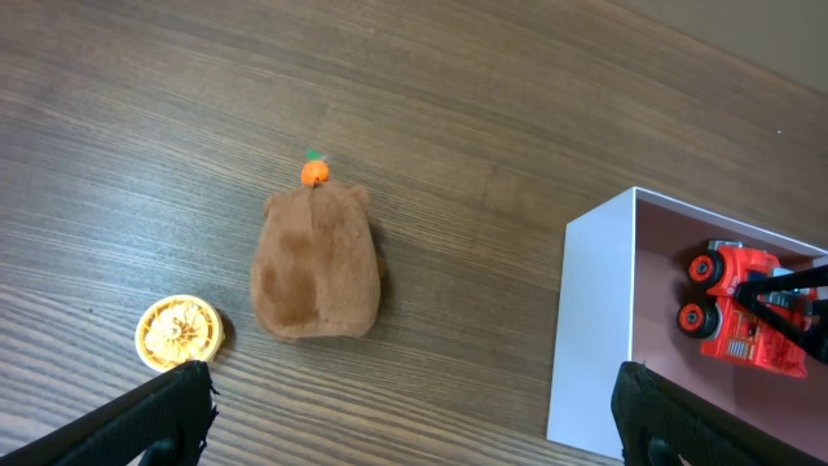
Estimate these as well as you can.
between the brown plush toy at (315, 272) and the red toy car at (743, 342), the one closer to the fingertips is the brown plush toy.
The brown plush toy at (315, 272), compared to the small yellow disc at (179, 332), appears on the right side in the image.
